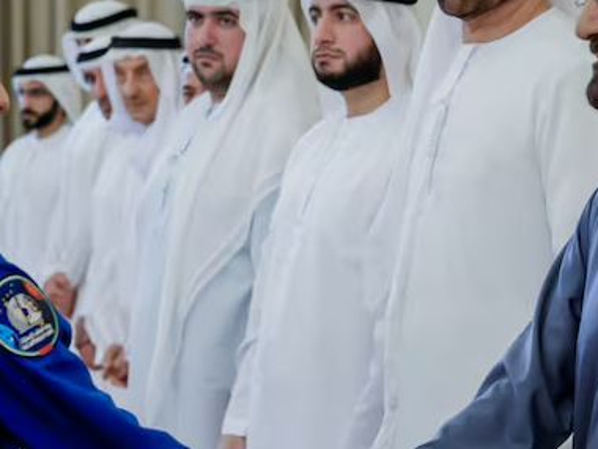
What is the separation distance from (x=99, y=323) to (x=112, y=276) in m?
0.20

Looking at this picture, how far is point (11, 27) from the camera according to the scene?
374 inches

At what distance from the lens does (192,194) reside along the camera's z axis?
445cm

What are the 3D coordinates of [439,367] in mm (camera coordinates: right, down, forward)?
(283, 288, 3056)

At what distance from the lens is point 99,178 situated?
6.60 meters

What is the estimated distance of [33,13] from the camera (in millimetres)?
9549

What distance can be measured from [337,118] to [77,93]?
449 cm

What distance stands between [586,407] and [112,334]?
154 inches

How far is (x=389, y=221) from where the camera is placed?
11.3 ft

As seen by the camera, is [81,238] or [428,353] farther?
[81,238]

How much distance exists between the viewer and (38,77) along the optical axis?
7992mm

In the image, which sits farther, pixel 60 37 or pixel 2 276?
pixel 60 37

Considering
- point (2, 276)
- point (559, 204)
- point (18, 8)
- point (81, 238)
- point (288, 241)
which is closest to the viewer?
point (2, 276)

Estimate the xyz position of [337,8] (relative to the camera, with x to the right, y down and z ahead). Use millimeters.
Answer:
(103, -577, 4069)

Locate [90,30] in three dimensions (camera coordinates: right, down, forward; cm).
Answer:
(-108, -100, 784)

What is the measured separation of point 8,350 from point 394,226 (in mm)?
1624

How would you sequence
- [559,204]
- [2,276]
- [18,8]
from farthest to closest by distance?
[18,8] → [559,204] → [2,276]

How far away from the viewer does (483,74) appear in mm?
3158

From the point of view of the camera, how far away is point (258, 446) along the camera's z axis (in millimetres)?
3886

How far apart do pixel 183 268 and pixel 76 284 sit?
2.29 meters

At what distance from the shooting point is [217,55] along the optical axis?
477cm

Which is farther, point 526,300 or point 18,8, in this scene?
point 18,8

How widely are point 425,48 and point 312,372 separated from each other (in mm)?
888
